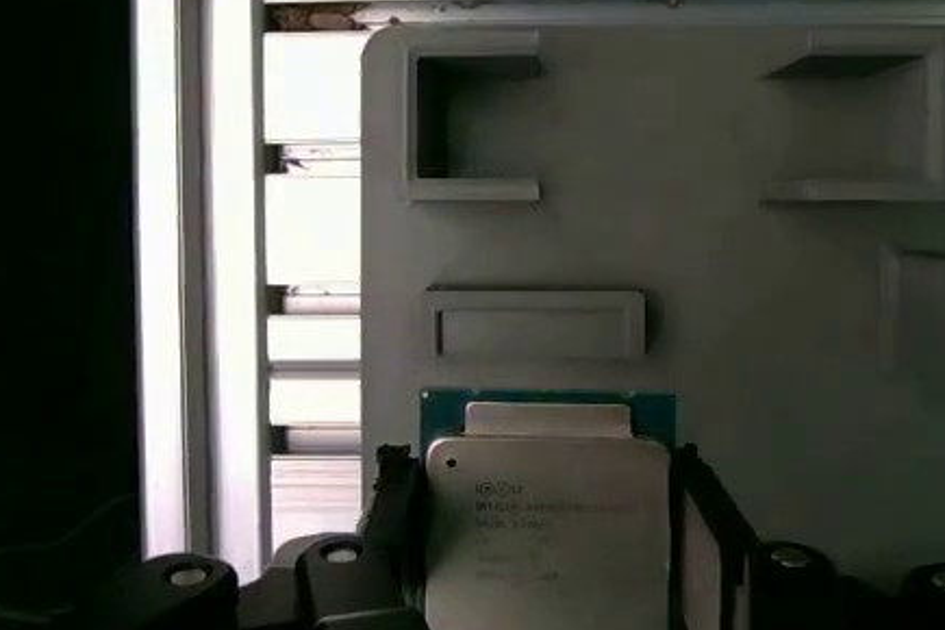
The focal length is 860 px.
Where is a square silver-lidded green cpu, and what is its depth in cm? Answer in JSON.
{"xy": [548, 559], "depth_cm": 14.7}
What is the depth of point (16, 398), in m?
1.080
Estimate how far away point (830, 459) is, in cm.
23.3
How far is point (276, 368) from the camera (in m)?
0.245
